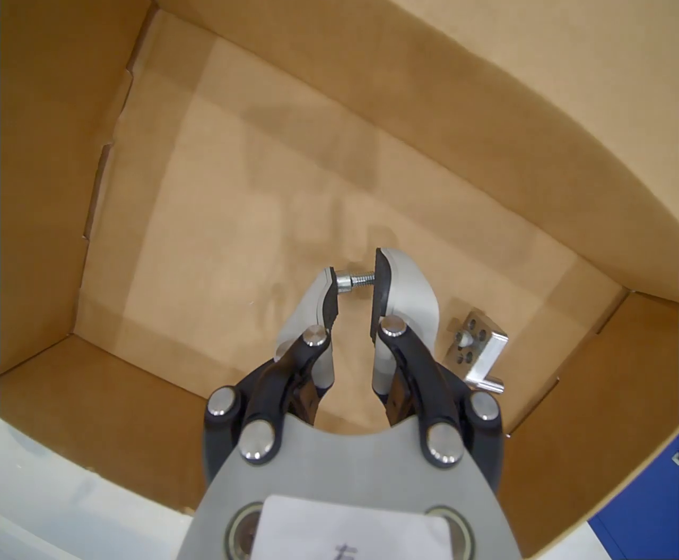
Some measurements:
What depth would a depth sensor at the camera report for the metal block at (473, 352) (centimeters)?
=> Close to 14.2cm.
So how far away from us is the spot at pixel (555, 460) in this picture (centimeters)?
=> 14.5cm or so.
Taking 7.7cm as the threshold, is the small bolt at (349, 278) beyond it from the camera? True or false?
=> True
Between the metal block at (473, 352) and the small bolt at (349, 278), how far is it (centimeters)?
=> About 8.3cm.
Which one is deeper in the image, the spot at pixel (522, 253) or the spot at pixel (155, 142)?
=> The spot at pixel (522, 253) is further away.
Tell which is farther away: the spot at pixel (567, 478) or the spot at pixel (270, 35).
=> That would be the spot at pixel (567, 478).
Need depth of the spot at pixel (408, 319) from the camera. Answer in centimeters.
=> About 9.9cm from the camera.
